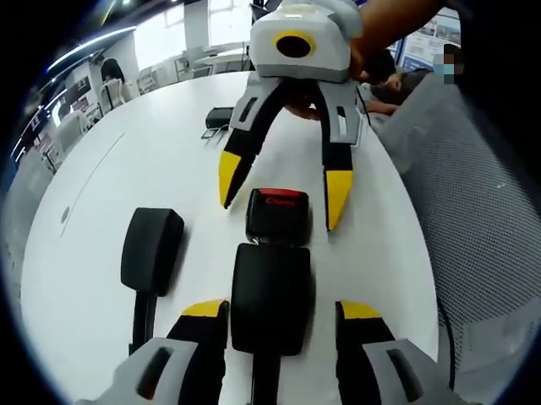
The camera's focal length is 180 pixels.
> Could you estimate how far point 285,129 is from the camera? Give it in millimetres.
247 mm.
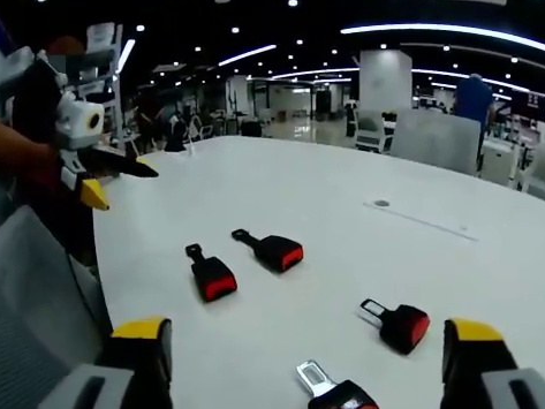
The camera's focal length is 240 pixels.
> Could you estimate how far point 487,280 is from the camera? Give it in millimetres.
263 mm.
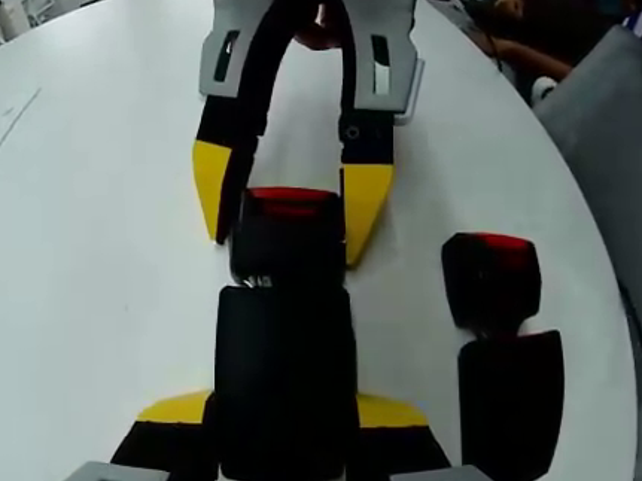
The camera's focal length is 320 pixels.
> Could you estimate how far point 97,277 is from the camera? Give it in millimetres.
136 mm.
